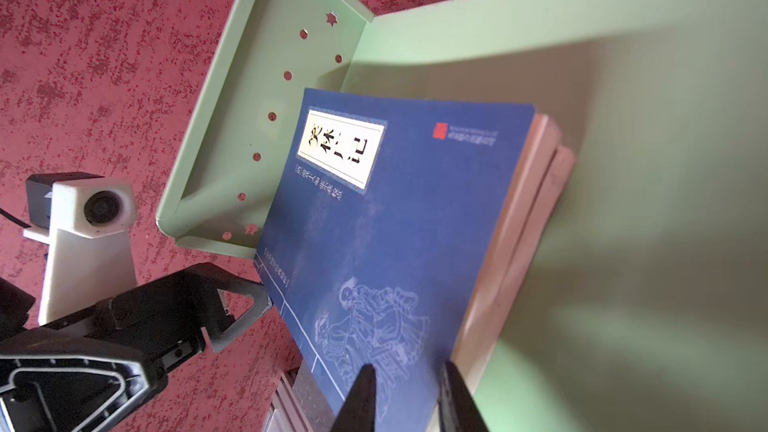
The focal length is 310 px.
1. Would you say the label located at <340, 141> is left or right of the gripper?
left
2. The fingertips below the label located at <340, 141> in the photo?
yes
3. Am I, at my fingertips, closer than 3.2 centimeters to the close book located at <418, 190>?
no
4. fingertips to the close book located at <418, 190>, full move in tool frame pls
right: 0.5 centimeters, up: 4.0 centimeters, forward: 4.7 centimeters
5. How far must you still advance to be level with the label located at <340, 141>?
~11.1 centimeters
